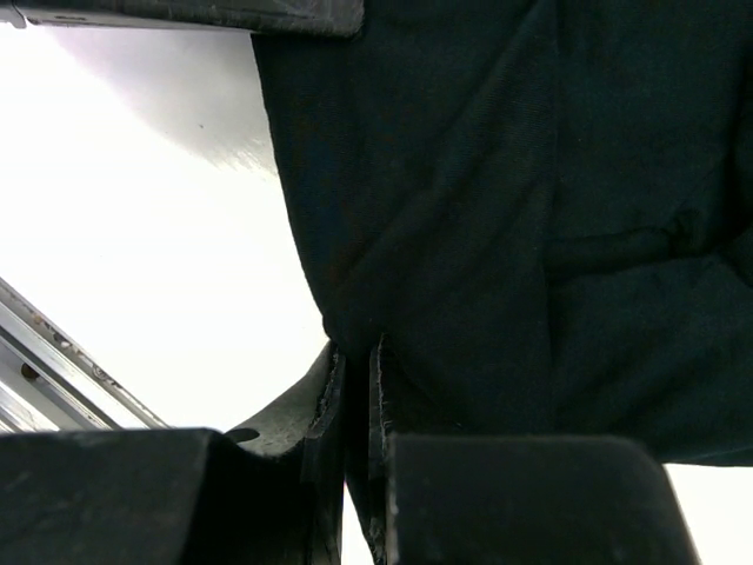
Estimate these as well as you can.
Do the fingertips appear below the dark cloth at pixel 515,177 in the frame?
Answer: yes
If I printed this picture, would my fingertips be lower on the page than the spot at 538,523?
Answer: no
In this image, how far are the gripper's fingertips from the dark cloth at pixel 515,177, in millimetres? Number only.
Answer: 79
